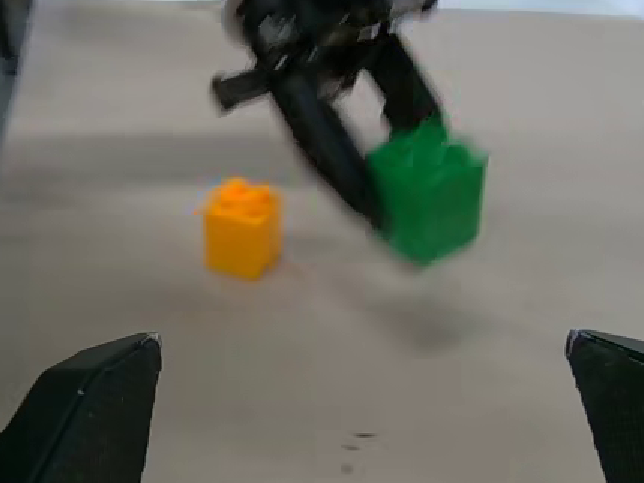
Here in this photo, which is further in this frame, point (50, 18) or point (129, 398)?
point (50, 18)

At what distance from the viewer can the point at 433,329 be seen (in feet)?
0.904

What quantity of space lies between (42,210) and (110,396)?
0.919 ft

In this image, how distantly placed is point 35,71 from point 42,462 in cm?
48.6

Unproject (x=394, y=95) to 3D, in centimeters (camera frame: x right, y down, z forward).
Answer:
(3.5, -7.1, 29.8)

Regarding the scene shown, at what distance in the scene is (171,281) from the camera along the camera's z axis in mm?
289

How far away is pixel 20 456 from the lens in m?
0.060

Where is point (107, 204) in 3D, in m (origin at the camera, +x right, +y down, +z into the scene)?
(-0.120, -0.020, 0.334)

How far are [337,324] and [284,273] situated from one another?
0.044 meters

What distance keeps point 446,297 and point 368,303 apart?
4.0 centimetres

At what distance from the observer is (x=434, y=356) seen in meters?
0.261

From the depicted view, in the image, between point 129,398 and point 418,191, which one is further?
point 418,191

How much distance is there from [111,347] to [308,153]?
18.0 centimetres

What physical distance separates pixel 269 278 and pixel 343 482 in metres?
0.117

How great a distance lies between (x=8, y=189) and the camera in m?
0.338

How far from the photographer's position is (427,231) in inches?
9.88

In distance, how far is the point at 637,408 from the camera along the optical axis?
80 millimetres

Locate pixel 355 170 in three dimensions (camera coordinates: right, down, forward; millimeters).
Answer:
(14, -29, 249)

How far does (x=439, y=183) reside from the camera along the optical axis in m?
0.236

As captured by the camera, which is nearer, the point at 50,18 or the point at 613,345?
the point at 613,345

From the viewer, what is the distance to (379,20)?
0.853 ft

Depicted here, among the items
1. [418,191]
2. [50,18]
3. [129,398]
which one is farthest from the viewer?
[50,18]

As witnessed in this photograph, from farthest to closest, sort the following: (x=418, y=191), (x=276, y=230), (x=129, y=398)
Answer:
(x=276, y=230) → (x=418, y=191) → (x=129, y=398)
